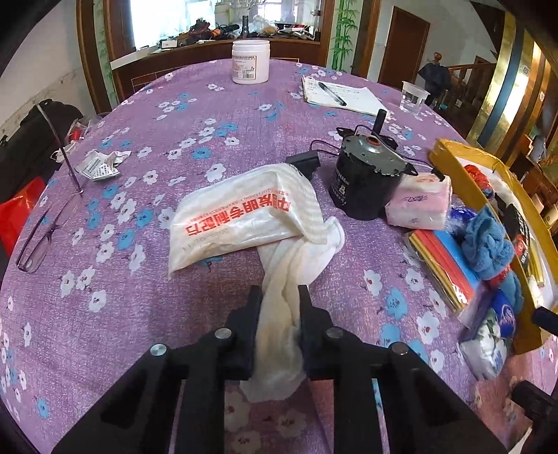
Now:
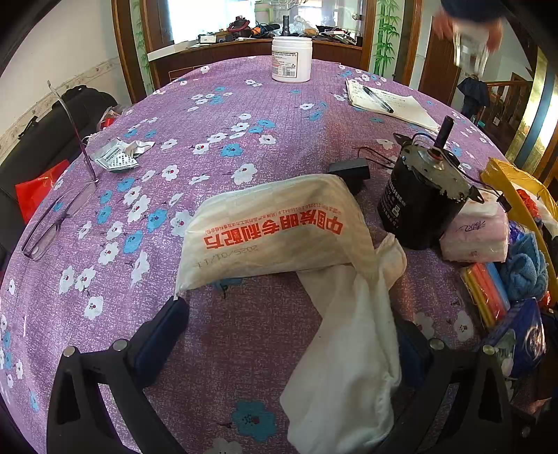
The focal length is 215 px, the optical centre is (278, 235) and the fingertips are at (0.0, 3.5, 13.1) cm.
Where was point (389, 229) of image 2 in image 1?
[338, 205]
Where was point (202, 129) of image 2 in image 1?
[172, 135]
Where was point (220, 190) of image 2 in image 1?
[196, 188]
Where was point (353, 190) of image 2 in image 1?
[308, 177]
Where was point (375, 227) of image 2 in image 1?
[326, 205]
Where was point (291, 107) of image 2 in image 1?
[251, 109]
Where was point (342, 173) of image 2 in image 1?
[297, 164]
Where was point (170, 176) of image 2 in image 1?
[150, 180]
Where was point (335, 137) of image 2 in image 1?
[290, 133]
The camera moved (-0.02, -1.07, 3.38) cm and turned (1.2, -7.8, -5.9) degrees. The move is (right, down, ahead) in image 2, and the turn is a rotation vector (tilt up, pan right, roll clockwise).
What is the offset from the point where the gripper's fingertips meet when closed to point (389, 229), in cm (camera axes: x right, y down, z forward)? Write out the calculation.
In image 1: (338, 205)
Lens distortion: too large to triangulate
Depth by eye: about 13.9 cm
Right of the camera: about 7.9 cm
Down from the camera: about -0.4 cm
Offset = (right, down, depth) - fingertips = (7.9, -0.4, 13.9) - (0.0, 3.5, 13.1) = (7.9, -3.9, 0.8) cm
Between the fingers? no
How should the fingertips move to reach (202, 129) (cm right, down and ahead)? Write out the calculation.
In image 1: (172, 135)
Lens distortion: too large to triangulate
Depth by eye: about 23.7 cm
Right of the camera: about -9.7 cm
Down from the camera: about -13.5 cm
Offset = (right, down, depth) - fingertips = (-9.7, -13.5, 23.7) - (0.0, 3.5, 13.1) = (-9.7, -17.0, 10.6) cm
Between the fingers? no
